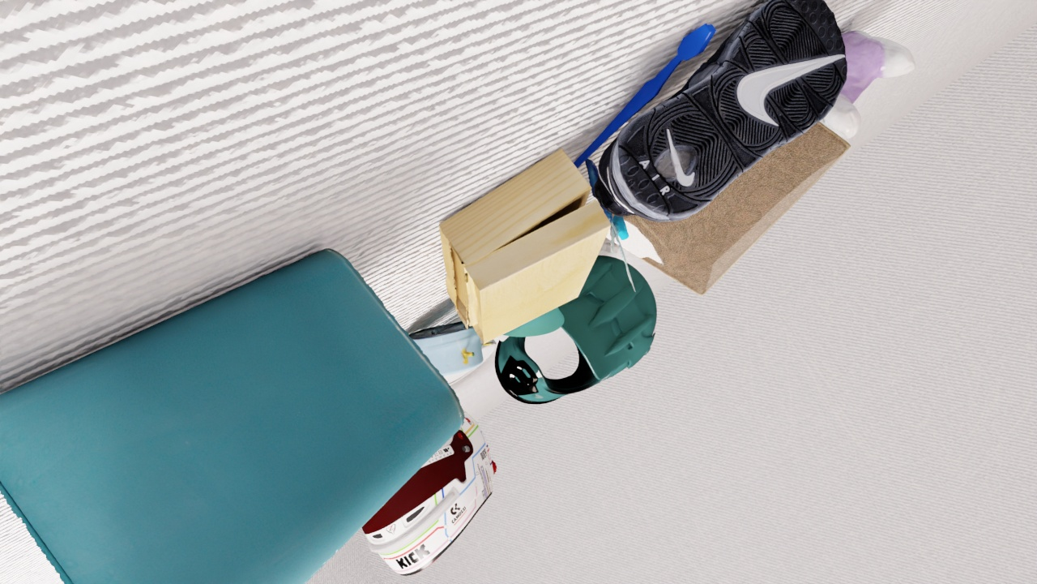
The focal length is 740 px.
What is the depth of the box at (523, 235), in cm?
70.6
